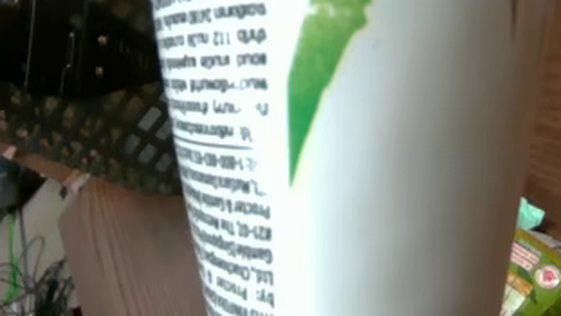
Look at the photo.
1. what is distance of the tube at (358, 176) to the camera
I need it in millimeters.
52 mm
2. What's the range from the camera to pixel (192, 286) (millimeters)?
654 mm
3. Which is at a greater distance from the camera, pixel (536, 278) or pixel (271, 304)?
pixel (536, 278)
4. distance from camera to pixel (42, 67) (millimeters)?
414 mm
